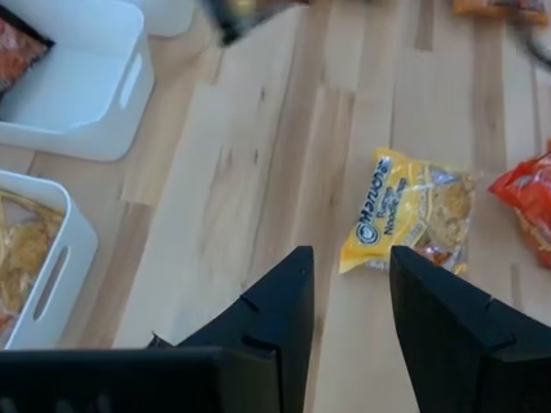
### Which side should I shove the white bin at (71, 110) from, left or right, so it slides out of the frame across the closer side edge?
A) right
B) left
A

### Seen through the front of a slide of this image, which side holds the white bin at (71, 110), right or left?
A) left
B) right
A

